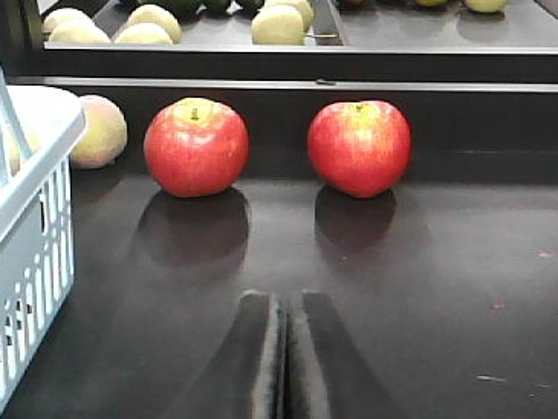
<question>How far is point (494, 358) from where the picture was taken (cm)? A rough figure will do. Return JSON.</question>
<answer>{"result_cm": 53}</answer>
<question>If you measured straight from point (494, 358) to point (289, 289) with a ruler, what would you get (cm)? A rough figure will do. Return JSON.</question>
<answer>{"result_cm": 16}</answer>
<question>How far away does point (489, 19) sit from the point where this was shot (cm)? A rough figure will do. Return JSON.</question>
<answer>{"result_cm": 130}</answer>
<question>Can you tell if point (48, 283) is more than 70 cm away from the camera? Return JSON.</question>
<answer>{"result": false}</answer>
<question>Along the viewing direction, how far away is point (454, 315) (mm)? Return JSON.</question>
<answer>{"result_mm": 569}</answer>
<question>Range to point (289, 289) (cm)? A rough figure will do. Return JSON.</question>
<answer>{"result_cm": 60}</answer>
